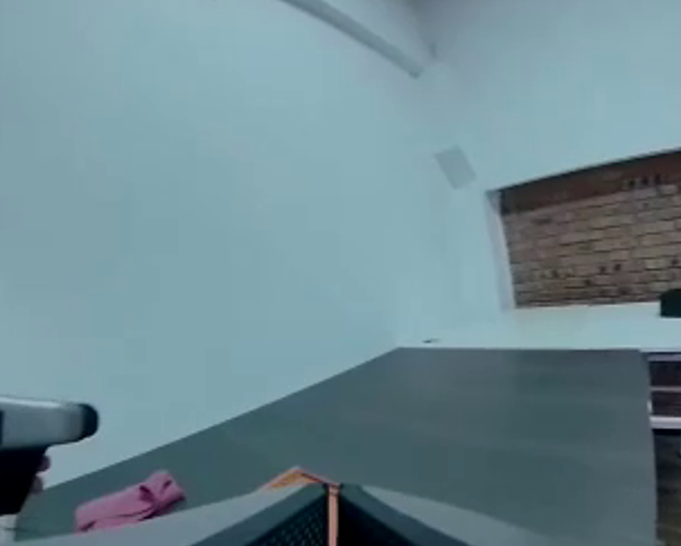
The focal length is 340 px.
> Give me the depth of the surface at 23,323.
Roughly 19.1 inches.
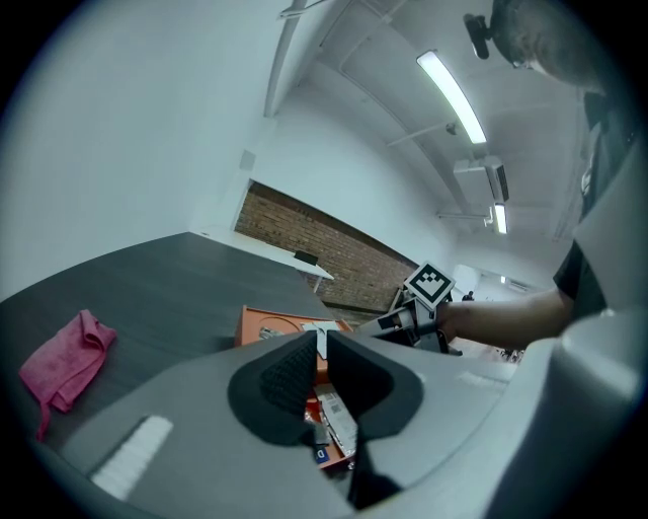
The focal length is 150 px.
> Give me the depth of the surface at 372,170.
Roughly 80.0 inches.
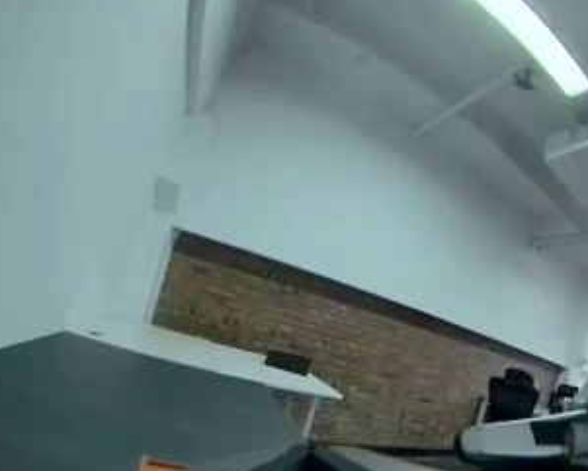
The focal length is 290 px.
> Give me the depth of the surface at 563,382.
Roughly 114.5 inches.
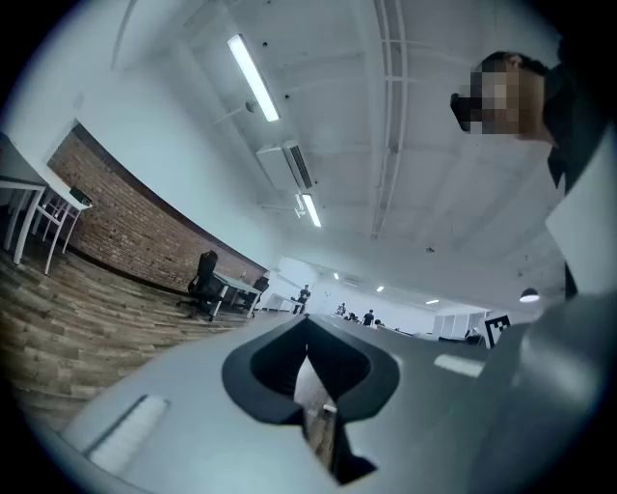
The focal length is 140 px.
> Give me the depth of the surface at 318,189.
Roughly 122.3 inches.
